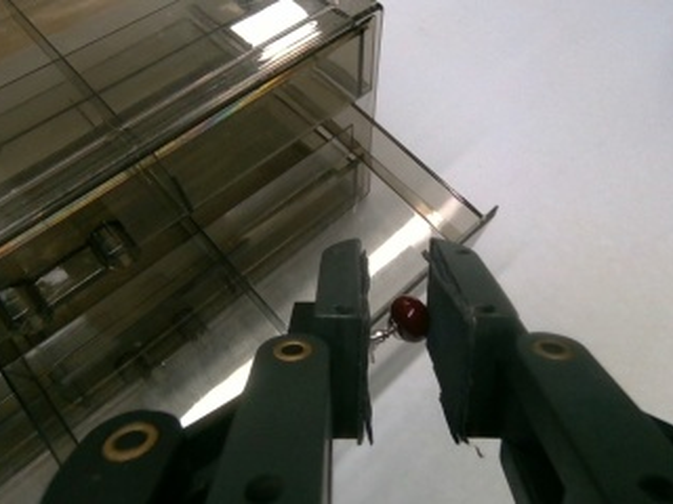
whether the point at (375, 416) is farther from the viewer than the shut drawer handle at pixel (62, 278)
yes
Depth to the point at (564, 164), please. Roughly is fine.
About 24 centimeters from the camera.
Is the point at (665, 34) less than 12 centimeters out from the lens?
no
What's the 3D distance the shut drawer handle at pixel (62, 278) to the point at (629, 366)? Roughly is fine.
Approximately 21 centimeters.
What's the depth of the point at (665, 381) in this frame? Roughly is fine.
Roughly 19 centimeters.
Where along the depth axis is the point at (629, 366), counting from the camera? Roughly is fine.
I'd say 19 centimeters.
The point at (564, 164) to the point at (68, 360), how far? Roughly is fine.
I'd say 24 centimeters.
